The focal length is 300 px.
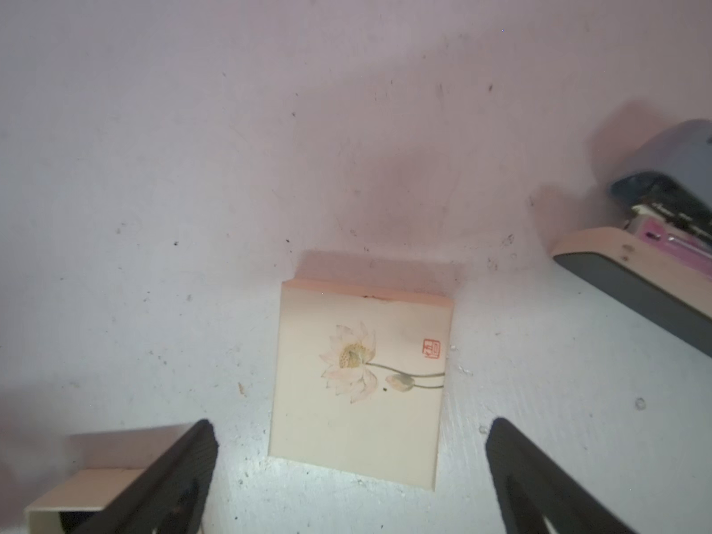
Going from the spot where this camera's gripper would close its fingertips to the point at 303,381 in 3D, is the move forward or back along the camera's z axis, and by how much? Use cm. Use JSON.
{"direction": "forward", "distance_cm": 6.7}

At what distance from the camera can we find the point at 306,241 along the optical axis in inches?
7.12

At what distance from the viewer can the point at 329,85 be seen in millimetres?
177

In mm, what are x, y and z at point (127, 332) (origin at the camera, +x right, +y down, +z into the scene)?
(-151, 40, 196)

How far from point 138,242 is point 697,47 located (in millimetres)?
330

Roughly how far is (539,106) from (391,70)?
0.273ft

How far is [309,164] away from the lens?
0.589ft

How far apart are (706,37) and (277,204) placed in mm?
238

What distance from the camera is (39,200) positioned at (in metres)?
0.202

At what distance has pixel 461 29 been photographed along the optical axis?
6.61 inches

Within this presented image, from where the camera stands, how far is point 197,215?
0.618 feet

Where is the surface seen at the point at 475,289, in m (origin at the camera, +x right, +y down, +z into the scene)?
(0.067, 0.012, 0.170)

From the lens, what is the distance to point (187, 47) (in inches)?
7.40

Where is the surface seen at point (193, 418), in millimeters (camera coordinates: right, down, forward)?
(-105, 91, 192)

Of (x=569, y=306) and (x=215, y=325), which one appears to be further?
(x=215, y=325)

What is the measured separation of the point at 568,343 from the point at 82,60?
34.4 centimetres

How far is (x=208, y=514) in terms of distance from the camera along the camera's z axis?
7.60 inches

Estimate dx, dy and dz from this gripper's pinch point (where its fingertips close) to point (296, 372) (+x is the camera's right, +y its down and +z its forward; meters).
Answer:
(-0.032, 0.003, 0.067)

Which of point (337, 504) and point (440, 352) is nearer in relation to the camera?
point (440, 352)

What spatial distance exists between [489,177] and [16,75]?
32.3cm

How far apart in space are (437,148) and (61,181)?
0.248 meters

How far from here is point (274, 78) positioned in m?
0.181

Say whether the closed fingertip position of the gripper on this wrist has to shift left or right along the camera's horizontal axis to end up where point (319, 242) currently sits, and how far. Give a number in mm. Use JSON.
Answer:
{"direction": "left", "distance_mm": 22}

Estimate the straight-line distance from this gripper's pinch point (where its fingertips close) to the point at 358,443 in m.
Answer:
0.074

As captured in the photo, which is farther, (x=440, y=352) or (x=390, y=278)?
(x=390, y=278)
